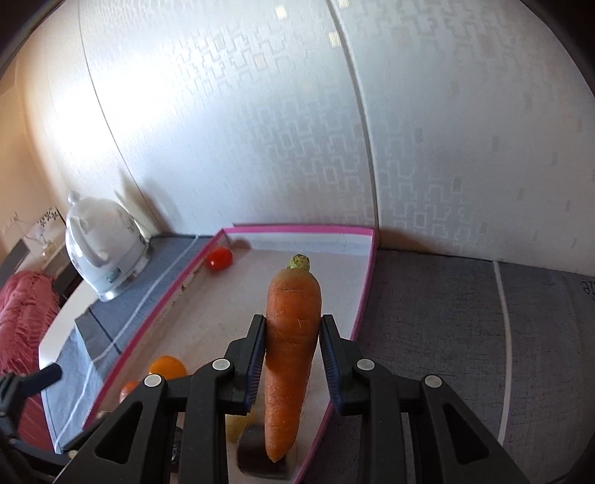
Operator: Does point (x=289, y=355) lie farther from the camera than point (x=225, y=201)?
A) Yes B) No
Robot: B)
Operator: How far away from the viewer does point (x=264, y=133) sit?
A) 18.1 centimetres B) 27.1 centimetres
Robot: A)
Operator: What's the depth to point (x=150, y=134)?
A) 23.1 centimetres B) 44.2 centimetres
Robot: A)
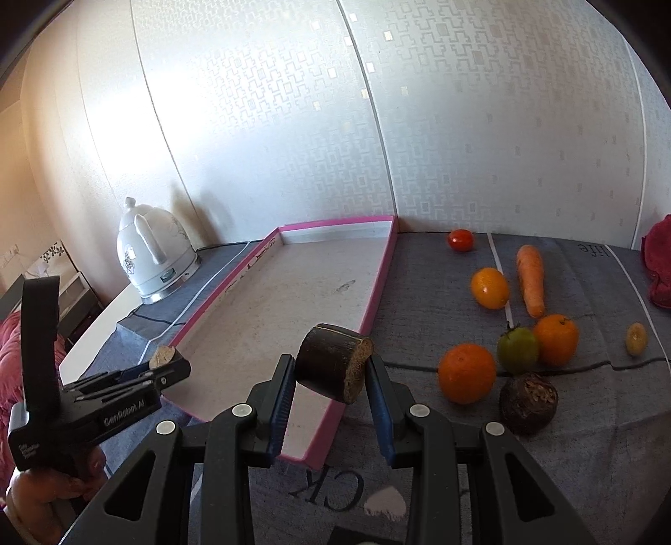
Operator: Does point (x=271, y=420) lie farther from the camera than point (x=522, y=138)?
A) Yes B) No
Robot: B)
Operator: How far away from the viewer does point (x=445, y=337) sit?
A) 8.7 centimetres B) 91.0 centimetres C) 19.0 centimetres D) 41.6 centimetres
Robot: C)
Operator: What's the depth to point (x=357, y=301)?
A) 48.5 centimetres B) 92.8 centimetres C) 13.2 centimetres D) 25.3 centimetres
Robot: D)
